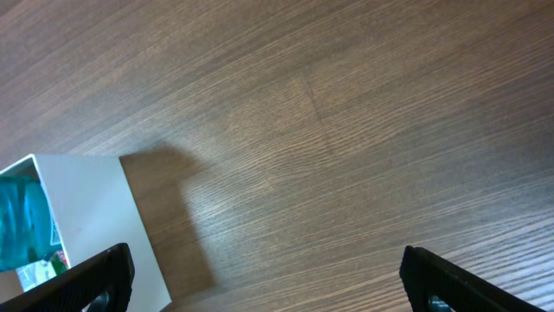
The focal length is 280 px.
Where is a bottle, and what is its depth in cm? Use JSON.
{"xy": [29, 238], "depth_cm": 23.0}
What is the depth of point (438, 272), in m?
0.08
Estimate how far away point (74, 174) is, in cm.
27.5
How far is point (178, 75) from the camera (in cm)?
33.2
